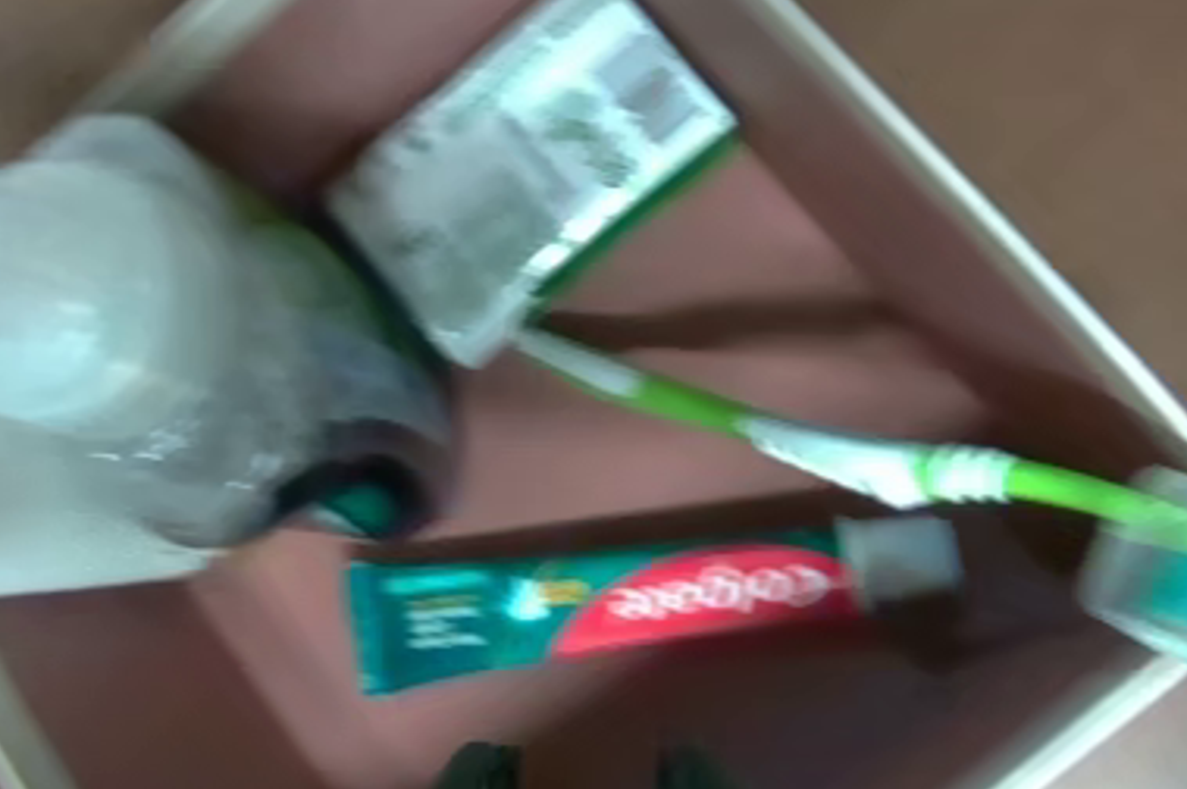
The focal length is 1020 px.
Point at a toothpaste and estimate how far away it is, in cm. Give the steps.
Pixel: (458, 618)
Endpoints: (355, 630), (960, 576)
Size in pixels = sqrt((960 - 355)^2 + (630 - 576)^2) = 607 px
Actual size ≈ 14.3 cm
Distance from the camera = focal length * actual size / size in pixels = 1020 * 14.3 / 607 = 24.0 cm
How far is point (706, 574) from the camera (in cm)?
22.9
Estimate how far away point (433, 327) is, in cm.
23.7
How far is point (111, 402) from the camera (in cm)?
15.1
